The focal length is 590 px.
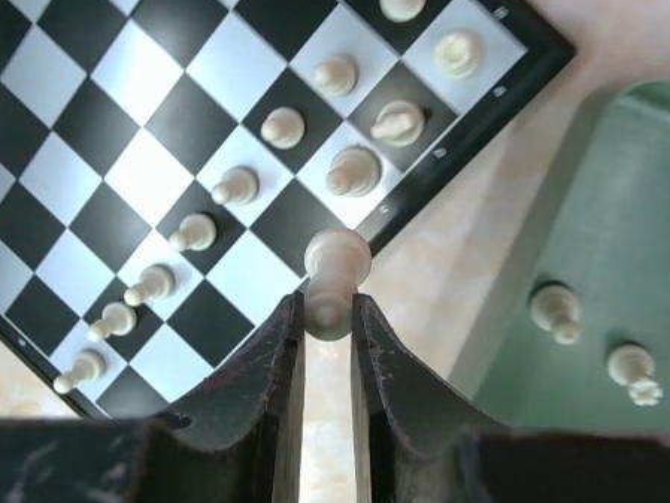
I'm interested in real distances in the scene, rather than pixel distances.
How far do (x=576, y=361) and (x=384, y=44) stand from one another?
0.156 metres

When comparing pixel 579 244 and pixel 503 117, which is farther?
pixel 579 244

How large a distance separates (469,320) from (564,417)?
6.0cm

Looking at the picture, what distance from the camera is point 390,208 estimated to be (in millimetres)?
235

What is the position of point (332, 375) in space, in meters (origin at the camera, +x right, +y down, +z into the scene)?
(-0.001, 0.058, 0.280)

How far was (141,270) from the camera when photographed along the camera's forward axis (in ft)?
0.881

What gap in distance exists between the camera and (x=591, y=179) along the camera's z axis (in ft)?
0.753

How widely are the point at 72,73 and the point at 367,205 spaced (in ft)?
0.459

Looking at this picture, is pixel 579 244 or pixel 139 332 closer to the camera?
pixel 579 244

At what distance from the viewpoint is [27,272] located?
0.283m

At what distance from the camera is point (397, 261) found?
258mm

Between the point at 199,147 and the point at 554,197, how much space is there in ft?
0.470

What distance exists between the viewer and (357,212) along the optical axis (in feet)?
0.784

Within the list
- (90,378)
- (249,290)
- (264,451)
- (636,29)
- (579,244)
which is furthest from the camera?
(90,378)

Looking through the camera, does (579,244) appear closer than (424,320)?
Yes

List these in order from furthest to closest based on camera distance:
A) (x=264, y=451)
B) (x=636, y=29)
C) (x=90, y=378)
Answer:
(x=90, y=378), (x=636, y=29), (x=264, y=451)

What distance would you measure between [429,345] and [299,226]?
80 mm

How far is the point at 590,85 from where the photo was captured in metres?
0.222

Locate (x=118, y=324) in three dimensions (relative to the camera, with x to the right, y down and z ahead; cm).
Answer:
(-9.9, 3.3, 26.9)

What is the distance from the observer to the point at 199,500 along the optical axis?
0.143ft

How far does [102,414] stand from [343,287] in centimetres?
20.2

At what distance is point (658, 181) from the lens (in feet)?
0.735

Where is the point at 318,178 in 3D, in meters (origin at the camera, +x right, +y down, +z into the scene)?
(-0.007, -0.030, 0.239)
